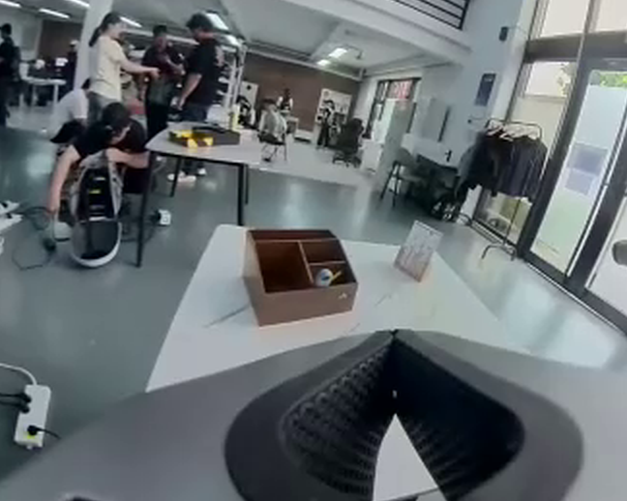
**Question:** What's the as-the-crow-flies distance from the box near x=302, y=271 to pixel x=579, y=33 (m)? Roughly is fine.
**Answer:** 3.9

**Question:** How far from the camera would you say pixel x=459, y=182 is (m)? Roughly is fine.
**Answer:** 3.4

